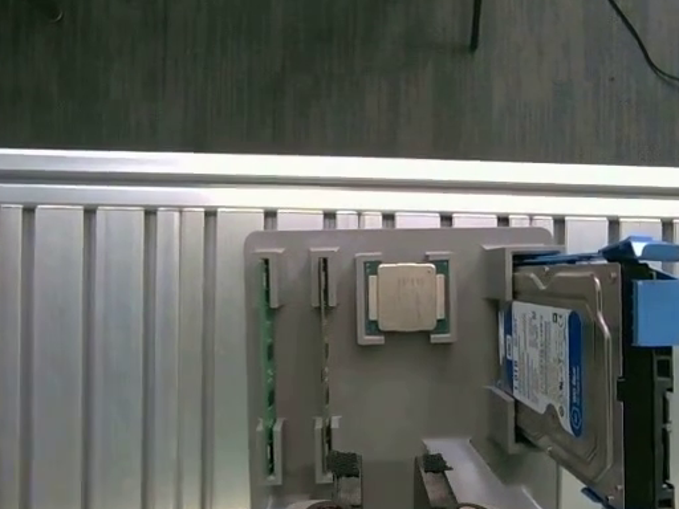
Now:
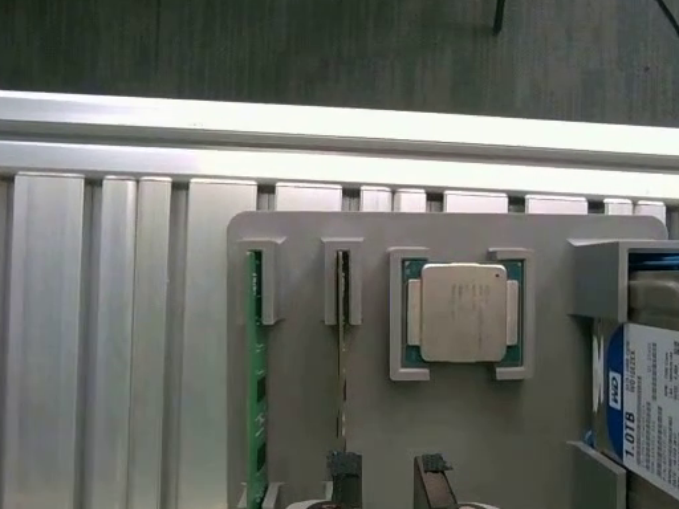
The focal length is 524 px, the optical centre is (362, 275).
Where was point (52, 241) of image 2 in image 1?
[123, 255]
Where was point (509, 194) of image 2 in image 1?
[441, 213]
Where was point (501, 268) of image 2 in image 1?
[432, 266]
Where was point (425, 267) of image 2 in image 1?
[379, 266]
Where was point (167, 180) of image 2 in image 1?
[201, 210]
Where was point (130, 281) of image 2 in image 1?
[177, 281]
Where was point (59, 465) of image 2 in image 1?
[131, 410]
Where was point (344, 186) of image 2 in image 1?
[324, 211]
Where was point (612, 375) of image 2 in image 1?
[507, 337]
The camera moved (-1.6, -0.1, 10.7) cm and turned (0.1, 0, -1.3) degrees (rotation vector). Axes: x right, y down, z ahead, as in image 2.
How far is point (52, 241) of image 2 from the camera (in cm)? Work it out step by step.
Same point in image 1: (123, 255)
Lens distortion: small
With the camera's turn undone = (123, 255) rotated by (-0.1, 0, 1.3) degrees = (124, 250)
Shift in x = 124 - 52 = 72 px
Pixels from centre = 124 - 362 = -238 px
Depth = (focal length * move right - pixels from centre * move ahead) / shift = (524 * (-1.6) - (-238) * 10.7) / 72 = (-838.4 - (-2546.6)) / 72 = 1708.2 / 72 = 23.7 cm
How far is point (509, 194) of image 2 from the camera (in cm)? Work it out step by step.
Same point in image 1: (441, 213)
Lens distortion: small
With the camera's turn undone = (441, 213) rotated by (-0.1, 0, 1.3) degrees = (442, 216)
Shift in x = 442 - 509 = -67 px
Pixels from centre = 442 - 362 = 80 px
Depth = (focal length * move right - pixels from centre * move ahead) / shift = (524 * (-1.6) - 80 * 10.7) / (-67) = (-838.4 - 856) / (-67) = -1694.4 / (-67) = 25.3 cm
